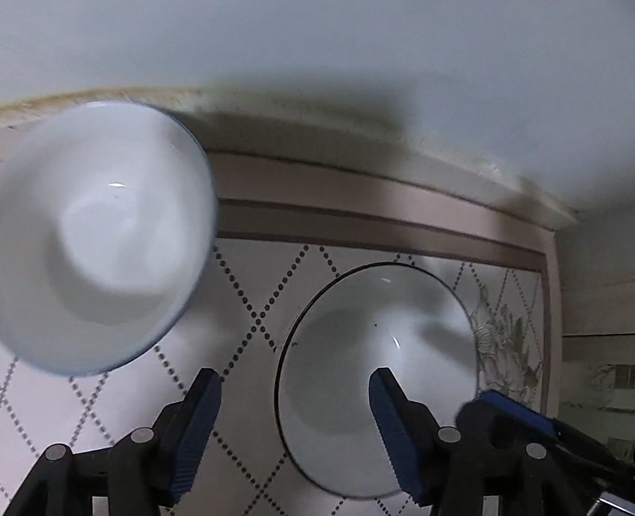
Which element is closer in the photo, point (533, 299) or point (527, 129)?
point (527, 129)

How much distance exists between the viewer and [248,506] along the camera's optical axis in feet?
0.439

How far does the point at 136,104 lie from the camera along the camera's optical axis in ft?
0.329

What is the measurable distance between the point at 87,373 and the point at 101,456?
30 mm

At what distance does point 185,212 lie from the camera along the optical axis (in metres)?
0.126

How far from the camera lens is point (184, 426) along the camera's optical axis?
0.236 feet

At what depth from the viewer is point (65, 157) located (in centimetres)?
10.4

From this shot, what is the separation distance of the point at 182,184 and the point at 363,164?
11.4cm

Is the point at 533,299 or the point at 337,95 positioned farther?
the point at 533,299

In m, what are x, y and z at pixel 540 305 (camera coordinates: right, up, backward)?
(0.230, -0.041, -0.260)

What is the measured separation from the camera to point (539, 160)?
0.603 feet

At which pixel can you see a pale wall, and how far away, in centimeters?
[291,22], 9.9 centimeters

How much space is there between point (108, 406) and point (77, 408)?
0.065 feet

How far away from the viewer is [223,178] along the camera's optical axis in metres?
0.168

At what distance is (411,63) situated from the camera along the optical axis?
122 mm

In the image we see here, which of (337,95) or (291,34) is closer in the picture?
(291,34)

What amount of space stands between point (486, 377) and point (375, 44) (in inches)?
9.33

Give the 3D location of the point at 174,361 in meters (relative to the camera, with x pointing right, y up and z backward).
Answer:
(-0.071, -0.051, -0.140)
